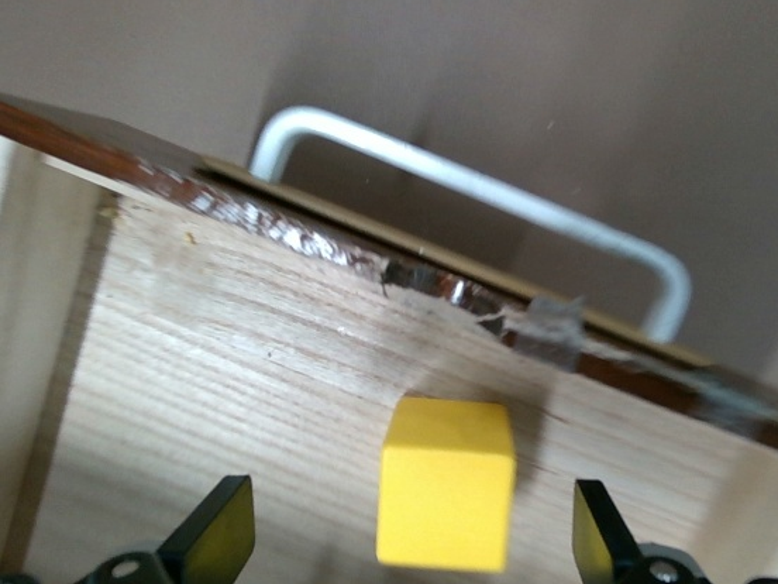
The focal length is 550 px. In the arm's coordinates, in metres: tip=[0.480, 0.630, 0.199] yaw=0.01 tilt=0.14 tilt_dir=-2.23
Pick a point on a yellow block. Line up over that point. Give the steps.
Yellow block: pixel (448, 461)
Spot straight below the gripper: (431, 439)
Offset right in the picture: about 0.007 m
Offset up in the picture: about -0.007 m
Picture right, in the arm's axes = (cos(yaw), sin(yaw)) = (cos(0.01), sin(0.01)) = (1.000, 0.010)
Picture up, in the arm's axes = (-sin(yaw), cos(yaw)) = (-0.010, 1.000)
Move = offset right * picture right + offset up * picture up = 0.007 * (1.000, 0.010) + (-0.007) * (-0.010, 1.000) = (0.007, -0.007) m
New position = tip + move = (0.480, 0.630) + (0.007, -0.007) = (0.487, 0.623) m
Distance to move = sqrt(0.007^2 + (-0.007)^2) = 0.010 m
Already lined up (within 0.02 m)? 0.010 < 0.02, so yes
